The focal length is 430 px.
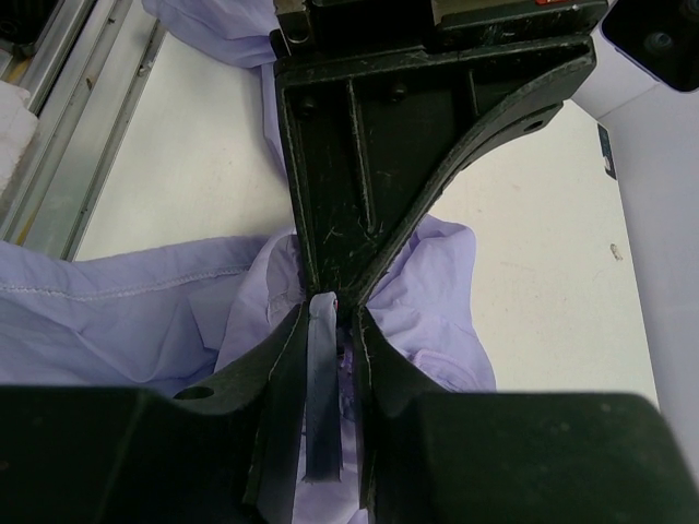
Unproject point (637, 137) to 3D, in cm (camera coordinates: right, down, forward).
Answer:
(49.1, -22.5, 72.3)

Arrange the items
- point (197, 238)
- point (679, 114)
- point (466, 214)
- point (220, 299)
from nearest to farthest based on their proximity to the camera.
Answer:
1. point (220, 299)
2. point (197, 238)
3. point (466, 214)
4. point (679, 114)

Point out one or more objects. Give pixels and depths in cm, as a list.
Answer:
- grey-blue pull strip (322, 405): 12.5 cm

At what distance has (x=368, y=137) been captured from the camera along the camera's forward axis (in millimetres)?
143

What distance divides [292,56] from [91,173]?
0.19 meters

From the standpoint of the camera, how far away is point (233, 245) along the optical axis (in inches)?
11.63

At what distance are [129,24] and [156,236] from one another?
176 mm

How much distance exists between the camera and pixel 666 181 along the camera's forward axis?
0.66m

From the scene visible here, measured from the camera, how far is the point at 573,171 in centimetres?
64.3

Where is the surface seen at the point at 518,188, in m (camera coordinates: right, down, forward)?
(0.213, -0.101, 0.539)

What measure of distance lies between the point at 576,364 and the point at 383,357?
48.3 centimetres

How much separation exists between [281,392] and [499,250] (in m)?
0.44

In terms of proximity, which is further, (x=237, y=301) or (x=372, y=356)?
(x=237, y=301)

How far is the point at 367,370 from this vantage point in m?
0.09

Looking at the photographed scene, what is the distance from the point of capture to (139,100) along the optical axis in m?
0.29

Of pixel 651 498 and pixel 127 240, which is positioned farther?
pixel 127 240

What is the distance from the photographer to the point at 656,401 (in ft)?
1.89

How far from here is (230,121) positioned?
1.080ft
